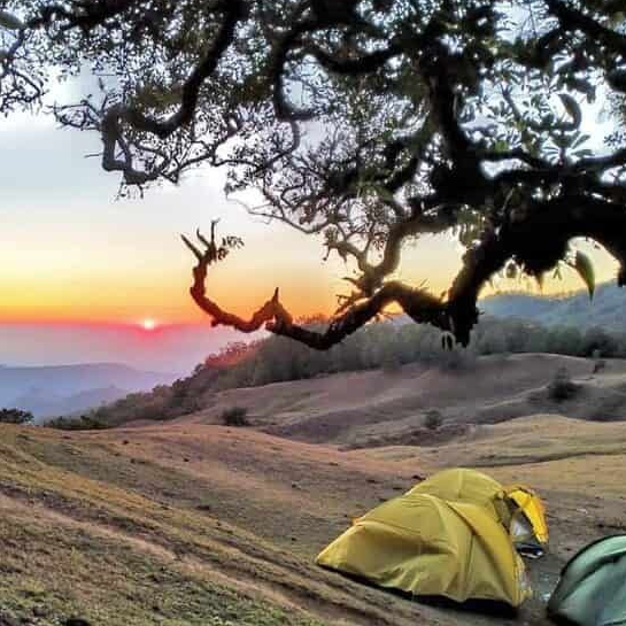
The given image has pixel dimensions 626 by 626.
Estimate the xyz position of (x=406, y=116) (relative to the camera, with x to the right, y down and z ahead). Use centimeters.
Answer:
(71, -151, 577)

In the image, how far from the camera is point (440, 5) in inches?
196

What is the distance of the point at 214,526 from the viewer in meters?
8.81

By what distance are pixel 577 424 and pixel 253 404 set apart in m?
19.9

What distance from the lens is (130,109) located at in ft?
22.2

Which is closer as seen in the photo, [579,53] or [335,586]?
[579,53]

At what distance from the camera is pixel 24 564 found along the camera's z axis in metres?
4.93

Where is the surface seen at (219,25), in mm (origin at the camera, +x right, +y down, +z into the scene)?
(-781, -2407, 6238)

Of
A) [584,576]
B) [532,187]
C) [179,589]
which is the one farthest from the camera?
[584,576]

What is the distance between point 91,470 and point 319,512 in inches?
149

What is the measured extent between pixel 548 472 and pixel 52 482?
1381 cm

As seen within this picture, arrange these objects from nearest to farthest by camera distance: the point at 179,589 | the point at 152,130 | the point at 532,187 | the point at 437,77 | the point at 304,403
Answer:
the point at 532,187 < the point at 437,77 < the point at 179,589 < the point at 152,130 < the point at 304,403

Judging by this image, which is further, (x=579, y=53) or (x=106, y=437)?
(x=106, y=437)

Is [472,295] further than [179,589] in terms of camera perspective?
No

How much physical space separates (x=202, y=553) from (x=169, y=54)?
15.5 ft

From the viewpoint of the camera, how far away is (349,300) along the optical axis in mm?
4815

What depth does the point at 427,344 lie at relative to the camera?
4983cm

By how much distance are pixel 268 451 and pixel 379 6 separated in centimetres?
1270

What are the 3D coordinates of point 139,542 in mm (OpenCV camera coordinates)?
(-1563, 2069, 6682)

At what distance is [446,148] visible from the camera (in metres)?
4.77

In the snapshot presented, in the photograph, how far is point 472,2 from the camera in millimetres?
4752

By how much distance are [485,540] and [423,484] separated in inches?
94.4

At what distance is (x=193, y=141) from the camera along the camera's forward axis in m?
7.50
